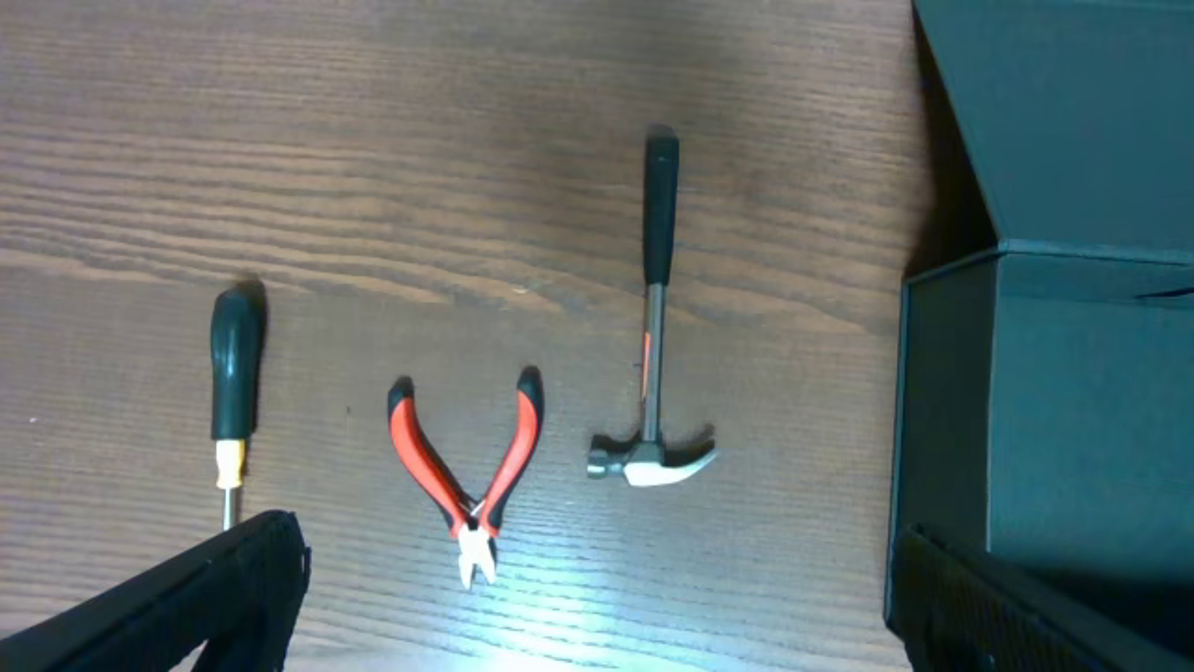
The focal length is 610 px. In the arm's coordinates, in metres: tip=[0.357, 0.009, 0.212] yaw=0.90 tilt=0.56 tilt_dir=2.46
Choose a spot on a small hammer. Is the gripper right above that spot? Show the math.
Small hammer: at (637, 458)
Spot straight below the gripper: (595, 447)
Error right in the image ≈ 0.021 m
Error up in the image ≈ -0.005 m
Image right, in the arm's axes = (cos(yaw), sin(yaw)) = (cos(0.90), sin(0.90)) = (0.622, 0.783)
Image up, in the arm's axes = (-sin(yaw), cos(yaw)) = (-0.783, 0.622)
Move = error right * image right + error up * image up = 0.021 * (0.622, 0.783) + (-0.005) * (-0.783, 0.622) = (0.017, 0.013) m
New position = tip + move = (0.357, 0.009) + (0.017, 0.013) = (0.374, 0.022) m
Distance to move = sqrt(0.017^2 + 0.013^2) = 0.021 m
Lined up (within 0.02 m)? 0.021 >= 0.02, so no
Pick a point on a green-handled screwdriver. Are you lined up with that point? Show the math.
Green-handled screwdriver: at (237, 316)
Spot straight below the gripper: (595, 447)
Error right in the image ≈ -0.181 m
Error up in the image ≈ 0.063 m
Image right, in the arm's axes = (cos(yaw), sin(yaw)) = (cos(0.90), sin(0.90)) = (0.622, 0.783)
Image up, in the arm's axes = (-sin(yaw), cos(yaw)) = (-0.783, 0.622)
Move = error right * image right + error up * image up = -0.181 * (0.622, 0.783) + 0.063 * (-0.783, 0.622) = (-0.162, -0.103) m
New position = tip + move = (0.357, 0.009) + (-0.162, -0.103) = (0.195, -0.094) m
Distance to move = sqrt((-0.162)^2 + (-0.103)^2) = 0.192 m
Lined up (within 0.02 m)? 0.192 >= 0.02, so no
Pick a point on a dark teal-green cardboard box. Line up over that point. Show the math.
Dark teal-green cardboard box: at (1041, 467)
Spot straight below the gripper: (595, 447)
Error right in the image ≈ 0.233 m
Error up in the image ≈ -0.009 m
Image right, in the arm's axes = (cos(yaw), sin(yaw)) = (cos(0.90), sin(0.90)) = (0.622, 0.783)
Image up, in the arm's axes = (-sin(yaw), cos(yaw)) = (-0.783, 0.622)
Move = error right * image right + error up * image up = 0.233 * (0.622, 0.783) + (-0.009) * (-0.783, 0.622) = (0.152, 0.177) m
New position = tip + move = (0.357, 0.009) + (0.152, 0.177) = (0.509, 0.186) m
Distance to move = sqrt(0.152^2 + 0.177^2) = 0.233 m
Lined up before moving (within 0.02 m)? 0.233 >= 0.02, so no
